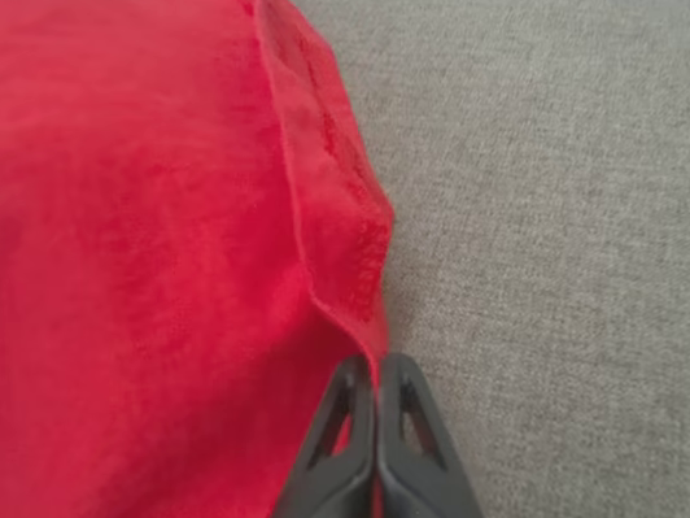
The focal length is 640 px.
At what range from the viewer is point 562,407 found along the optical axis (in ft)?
0.37

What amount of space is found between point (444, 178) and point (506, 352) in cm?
5.3

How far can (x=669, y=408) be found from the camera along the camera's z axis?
107mm

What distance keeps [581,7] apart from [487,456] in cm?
15.6

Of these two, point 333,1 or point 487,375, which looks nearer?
point 487,375

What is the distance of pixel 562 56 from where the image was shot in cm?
18.5

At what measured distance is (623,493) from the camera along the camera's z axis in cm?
9.9

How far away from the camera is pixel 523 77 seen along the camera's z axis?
0.594 ft

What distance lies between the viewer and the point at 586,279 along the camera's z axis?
0.425ft

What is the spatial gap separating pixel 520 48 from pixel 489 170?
2.19 inches

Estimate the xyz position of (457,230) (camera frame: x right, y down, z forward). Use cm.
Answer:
(2.6, -0.7, 14.6)

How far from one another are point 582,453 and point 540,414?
1.0 centimetres

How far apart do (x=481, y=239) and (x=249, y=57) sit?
6.9 centimetres

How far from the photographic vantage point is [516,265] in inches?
5.34

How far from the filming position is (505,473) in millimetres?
106

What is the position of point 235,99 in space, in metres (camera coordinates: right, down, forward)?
(-0.023, -0.033, 0.141)

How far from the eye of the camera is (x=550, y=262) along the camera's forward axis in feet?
0.44

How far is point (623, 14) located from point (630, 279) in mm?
106

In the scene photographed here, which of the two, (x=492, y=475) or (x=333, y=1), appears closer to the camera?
(x=492, y=475)

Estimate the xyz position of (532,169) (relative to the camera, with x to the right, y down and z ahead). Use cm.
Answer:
(4.5, -2.2, 15.4)
